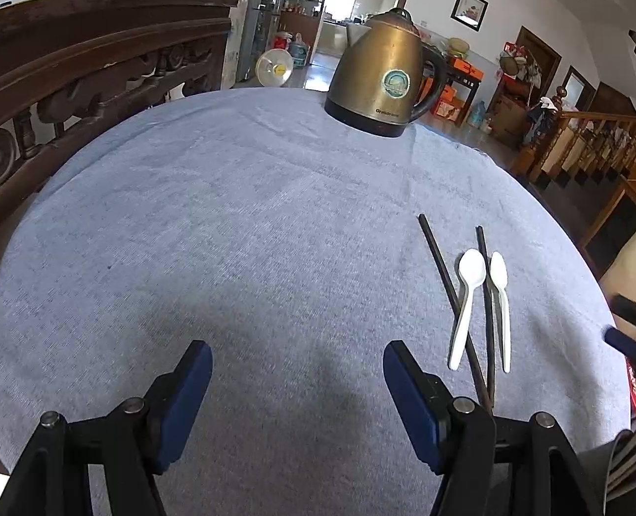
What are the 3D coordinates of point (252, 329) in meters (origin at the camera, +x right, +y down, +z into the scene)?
(-0.041, 0.045, 0.187)

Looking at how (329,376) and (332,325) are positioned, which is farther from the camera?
(332,325)

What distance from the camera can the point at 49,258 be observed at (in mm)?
170

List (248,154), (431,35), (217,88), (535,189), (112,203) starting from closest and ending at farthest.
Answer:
(112,203) < (248,154) < (217,88) < (535,189) < (431,35)

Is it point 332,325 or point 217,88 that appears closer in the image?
point 332,325

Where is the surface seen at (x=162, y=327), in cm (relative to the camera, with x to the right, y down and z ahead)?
(-9.6, 4.3, 16.9)

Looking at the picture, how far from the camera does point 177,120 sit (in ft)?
1.21

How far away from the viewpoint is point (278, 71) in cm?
211.6

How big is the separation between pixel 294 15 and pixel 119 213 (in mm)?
4409

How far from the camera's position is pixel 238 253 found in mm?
227

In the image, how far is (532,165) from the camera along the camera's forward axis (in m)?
2.53

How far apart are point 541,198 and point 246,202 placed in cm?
306.2

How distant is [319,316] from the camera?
20.8cm

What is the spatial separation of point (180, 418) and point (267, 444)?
8.7 centimetres

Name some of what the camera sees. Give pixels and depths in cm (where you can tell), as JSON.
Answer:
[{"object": "brass-coloured kettle", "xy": [382, 75], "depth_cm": 42.2}, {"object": "carved dark wooden rail", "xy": [23, 91]}]

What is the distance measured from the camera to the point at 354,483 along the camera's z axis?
5.28 inches

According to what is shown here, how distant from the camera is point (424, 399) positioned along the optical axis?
78 millimetres

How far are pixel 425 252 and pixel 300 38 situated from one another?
4.28 metres
